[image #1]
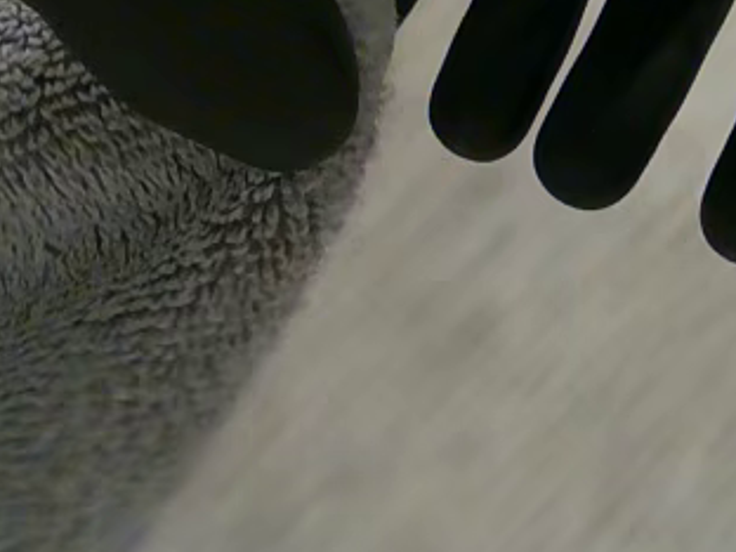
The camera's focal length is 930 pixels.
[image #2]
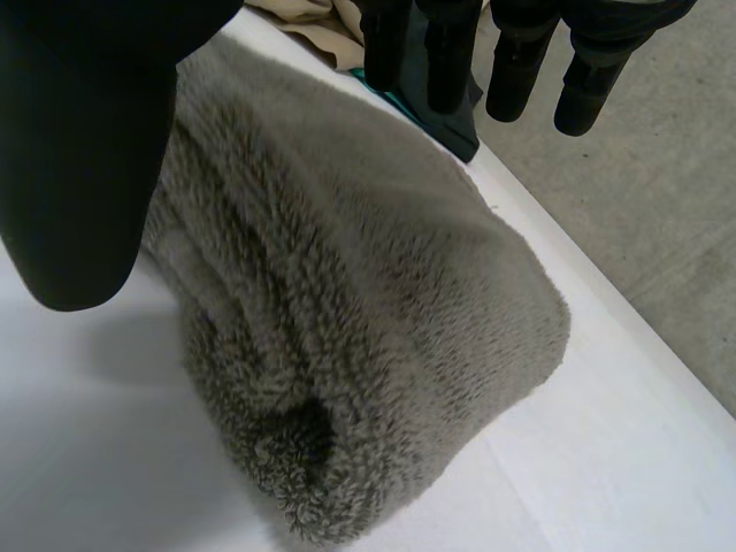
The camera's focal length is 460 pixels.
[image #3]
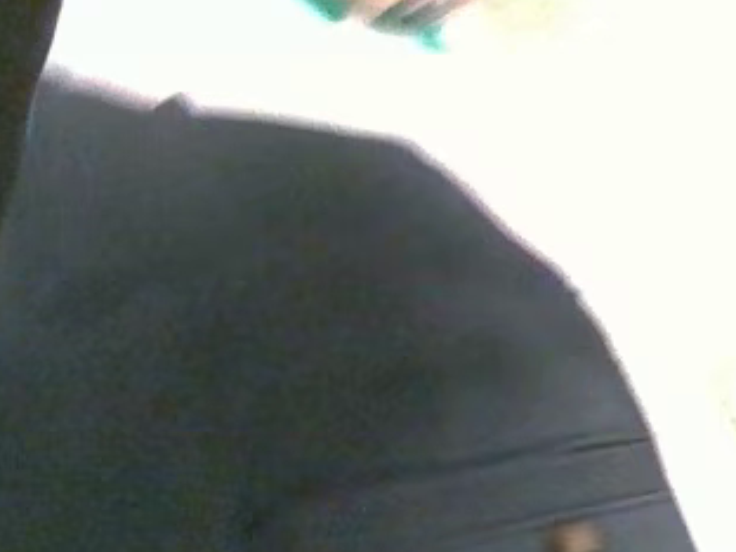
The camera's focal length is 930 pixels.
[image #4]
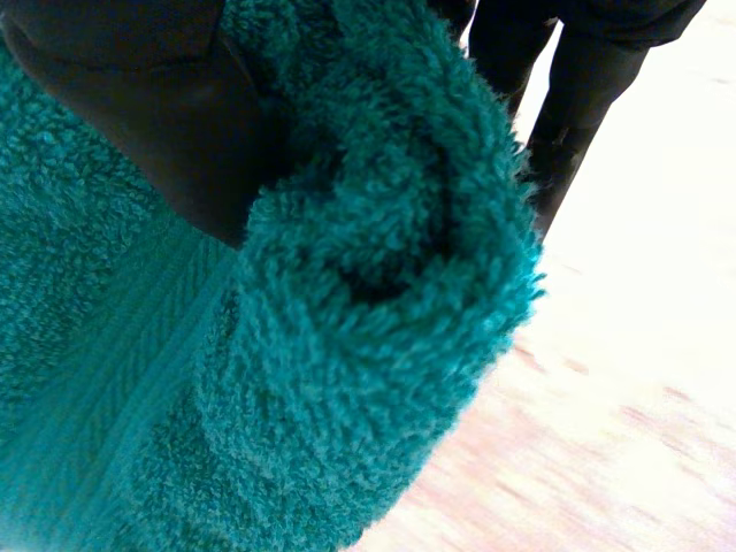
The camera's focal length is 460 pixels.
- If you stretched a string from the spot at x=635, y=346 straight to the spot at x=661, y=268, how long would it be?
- 4.2 inches
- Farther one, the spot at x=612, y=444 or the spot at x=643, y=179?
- the spot at x=643, y=179
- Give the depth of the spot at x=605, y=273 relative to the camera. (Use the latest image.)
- 21.1 inches
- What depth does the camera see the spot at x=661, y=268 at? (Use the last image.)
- 21.0 inches
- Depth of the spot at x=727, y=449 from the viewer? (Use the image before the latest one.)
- 24.8 inches
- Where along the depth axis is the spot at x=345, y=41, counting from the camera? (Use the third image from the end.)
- 19.4 inches
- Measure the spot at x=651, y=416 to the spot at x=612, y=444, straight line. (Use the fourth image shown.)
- 2.1 inches
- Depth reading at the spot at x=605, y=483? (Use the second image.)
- 9.3 inches
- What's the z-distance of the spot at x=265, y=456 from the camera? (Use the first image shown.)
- 21.0 inches
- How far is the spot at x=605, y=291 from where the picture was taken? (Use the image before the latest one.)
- 27.2 inches
